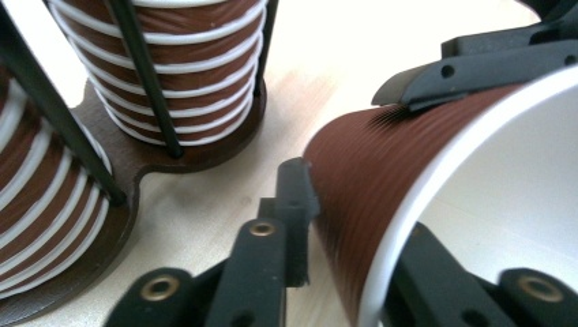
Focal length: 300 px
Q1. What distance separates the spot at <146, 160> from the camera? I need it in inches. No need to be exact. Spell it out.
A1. six inches

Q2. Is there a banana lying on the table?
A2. No, there isn't.

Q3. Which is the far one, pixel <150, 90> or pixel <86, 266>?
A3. pixel <86, 266>

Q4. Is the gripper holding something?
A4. Yes, it is gripping a cup-shaped object.

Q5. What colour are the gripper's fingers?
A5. The gripper's fingers are black.

